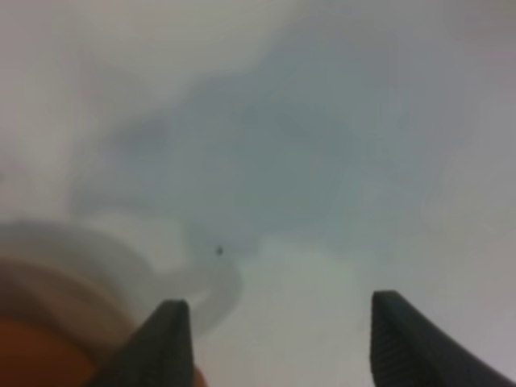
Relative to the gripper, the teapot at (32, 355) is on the left.
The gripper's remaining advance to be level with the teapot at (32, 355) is 1.3 inches.
